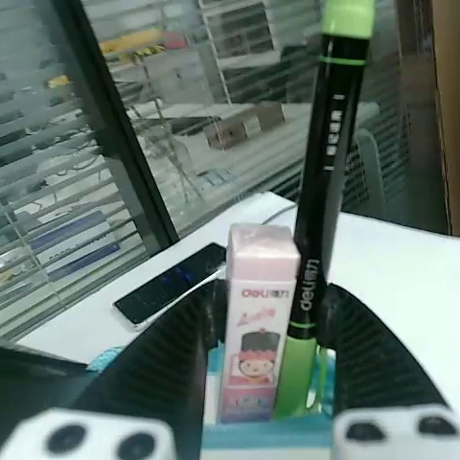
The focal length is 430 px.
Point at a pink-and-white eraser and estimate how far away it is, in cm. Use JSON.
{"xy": [256, 327], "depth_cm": 13.0}
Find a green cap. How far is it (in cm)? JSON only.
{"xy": [348, 17], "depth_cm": 10.2}
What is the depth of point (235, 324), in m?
0.129
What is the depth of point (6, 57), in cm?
55.9
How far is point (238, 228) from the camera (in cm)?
13.6
